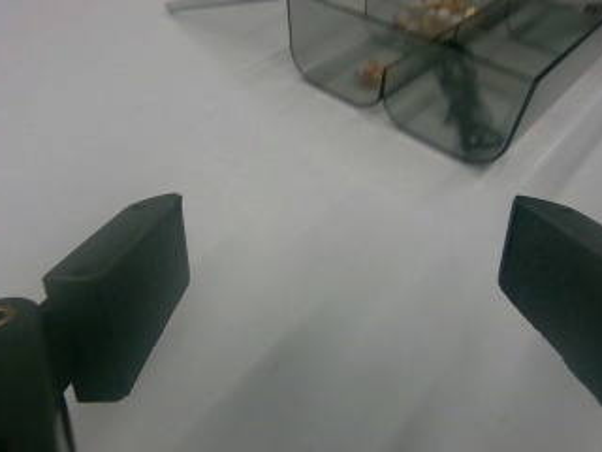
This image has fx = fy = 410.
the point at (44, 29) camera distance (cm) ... 27
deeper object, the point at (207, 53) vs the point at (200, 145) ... point at (207, 53)
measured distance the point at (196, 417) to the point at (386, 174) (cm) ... 12
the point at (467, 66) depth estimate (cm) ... 15
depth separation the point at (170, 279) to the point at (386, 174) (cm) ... 8
